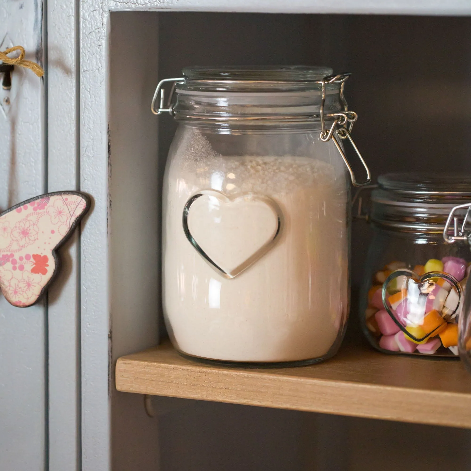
Estimate the jar filled with cream powder near (x=258, y=214)'s real width, not how big it looks in the image.
(A) 20.5cm
(B) 76.8cm
(C) 10.6cm
(D) 39.7cm
=> C
The metal wire bail clasp near (x=341, y=126) length?
(A) 4.3cm
(B) 6.6cm
=> B
Work out how far the glass jar lid near (x=255, y=96) is from the camera's viewpoint.
(A) 31.8cm
(B) 49.9cm
=> B
